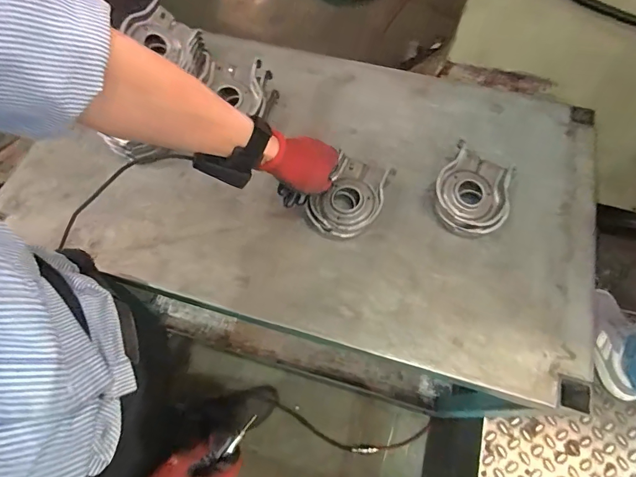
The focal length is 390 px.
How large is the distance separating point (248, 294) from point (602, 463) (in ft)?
2.825

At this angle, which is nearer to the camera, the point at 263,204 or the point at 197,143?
the point at 197,143

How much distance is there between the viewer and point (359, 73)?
2.323 feet

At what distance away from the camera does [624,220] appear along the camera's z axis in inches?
43.05

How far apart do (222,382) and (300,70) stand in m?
0.929

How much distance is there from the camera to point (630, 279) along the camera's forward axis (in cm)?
102.6

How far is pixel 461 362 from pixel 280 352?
679mm

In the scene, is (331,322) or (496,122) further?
(496,122)

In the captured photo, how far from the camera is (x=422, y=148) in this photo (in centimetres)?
64.2

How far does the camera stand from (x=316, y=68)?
715 millimetres

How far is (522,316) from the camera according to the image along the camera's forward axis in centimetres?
52.1

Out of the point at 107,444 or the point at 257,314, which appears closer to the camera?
the point at 107,444

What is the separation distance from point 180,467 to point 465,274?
419 millimetres

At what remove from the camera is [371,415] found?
1161mm

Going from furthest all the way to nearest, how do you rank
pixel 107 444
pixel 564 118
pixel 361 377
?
1. pixel 361 377
2. pixel 564 118
3. pixel 107 444

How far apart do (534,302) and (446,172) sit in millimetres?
215

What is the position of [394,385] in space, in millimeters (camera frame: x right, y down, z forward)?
(206, 397, 1064)

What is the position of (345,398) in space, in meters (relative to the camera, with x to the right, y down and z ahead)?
(0.084, 0.483, 1.190)

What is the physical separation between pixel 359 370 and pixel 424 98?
715 millimetres

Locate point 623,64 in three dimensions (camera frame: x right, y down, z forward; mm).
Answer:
(498, -284, 643)

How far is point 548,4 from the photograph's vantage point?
23.78 inches

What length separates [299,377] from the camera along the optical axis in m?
1.215

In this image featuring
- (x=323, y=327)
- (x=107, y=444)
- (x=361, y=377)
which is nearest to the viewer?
(x=107, y=444)
